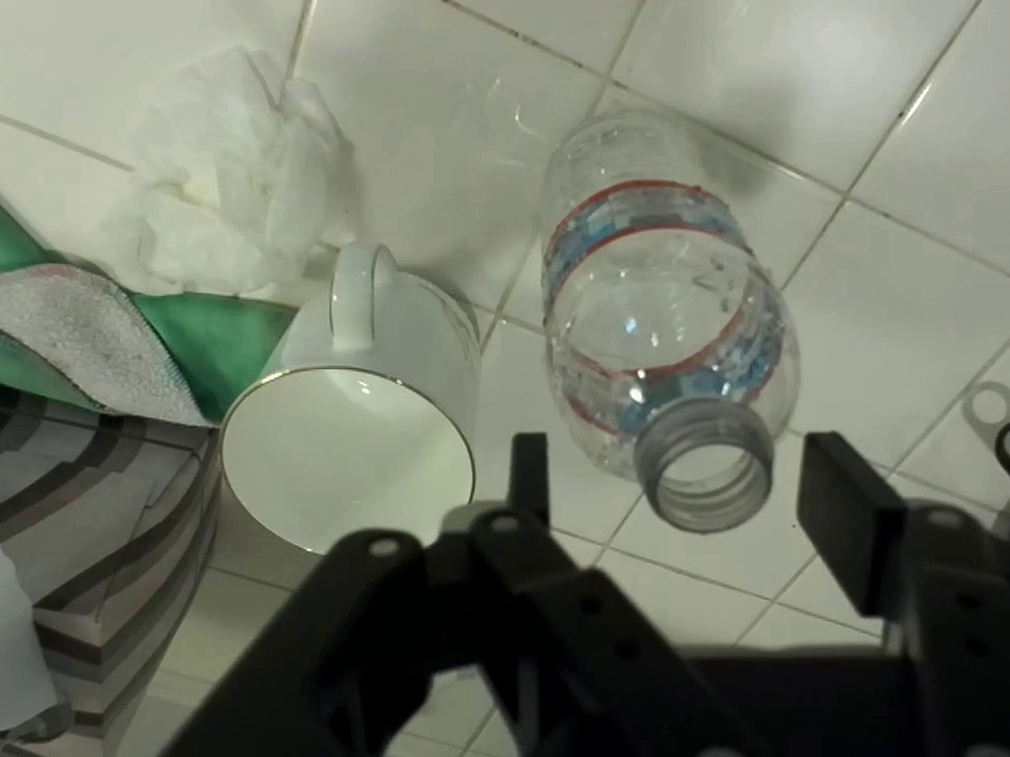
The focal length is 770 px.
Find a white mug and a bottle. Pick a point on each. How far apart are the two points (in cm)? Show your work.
White mug: pixel (349, 427), depth: about 30.4 cm
Bottle: pixel (672, 361), depth: about 17.1 cm
Gap in the image plane: about 10.7 cm
Depth gap = 30.4 - 17.1 = 13.3 cm
Total distance = sqrt(gap in the image plane^2 + depth gap^2) = sqrt(10.7^2 + 13.3^2) = 17.1 cm
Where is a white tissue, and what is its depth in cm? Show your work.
Position in the image: (219, 222)
Edges: (135, 149), (327, 223)
Apparent size = sqrt((327 - 135)^2 + (223 - 149)^2) = 206 px
Real size: about 8.1 cm
Distance from the camera = focal length * real size / apparent size = 770 * 8.1 / 206 = 30.3 cm
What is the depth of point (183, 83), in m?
0.30
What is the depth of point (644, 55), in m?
0.29
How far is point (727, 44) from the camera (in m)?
0.29
